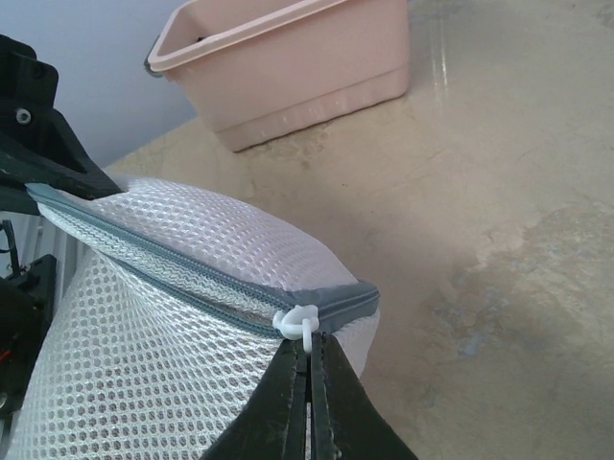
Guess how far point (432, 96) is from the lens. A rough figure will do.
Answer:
443 millimetres
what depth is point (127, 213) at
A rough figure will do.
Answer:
137 millimetres
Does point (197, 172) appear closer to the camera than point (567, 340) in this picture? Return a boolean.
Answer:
false
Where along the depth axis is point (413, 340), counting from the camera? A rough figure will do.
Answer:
260 millimetres
